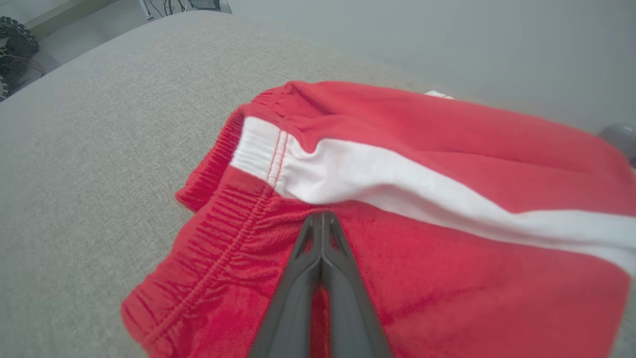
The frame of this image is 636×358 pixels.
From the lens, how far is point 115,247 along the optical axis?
0.465ft

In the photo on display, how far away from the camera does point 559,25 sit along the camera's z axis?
0.28 metres

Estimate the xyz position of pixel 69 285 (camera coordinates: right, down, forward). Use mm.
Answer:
(-143, 50, 134)

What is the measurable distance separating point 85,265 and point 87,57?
30.0 cm

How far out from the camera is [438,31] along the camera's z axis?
0.39 m

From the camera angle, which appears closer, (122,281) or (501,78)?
(122,281)

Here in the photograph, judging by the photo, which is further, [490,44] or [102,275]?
[490,44]

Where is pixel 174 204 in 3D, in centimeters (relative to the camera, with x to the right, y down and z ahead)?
(-9.0, 0.4, 15.2)

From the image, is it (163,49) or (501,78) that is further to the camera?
(501,78)

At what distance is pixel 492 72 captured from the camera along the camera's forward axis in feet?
1.22

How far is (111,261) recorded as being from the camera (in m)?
0.14

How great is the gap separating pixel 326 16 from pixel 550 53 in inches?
16.63

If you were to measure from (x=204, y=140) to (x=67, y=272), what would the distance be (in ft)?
0.38

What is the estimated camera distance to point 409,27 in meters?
0.42

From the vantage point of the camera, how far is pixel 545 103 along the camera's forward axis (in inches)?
13.48

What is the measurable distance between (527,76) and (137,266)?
50.1 centimetres

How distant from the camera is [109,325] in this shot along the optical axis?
0.375 feet

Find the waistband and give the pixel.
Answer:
[223, 234]
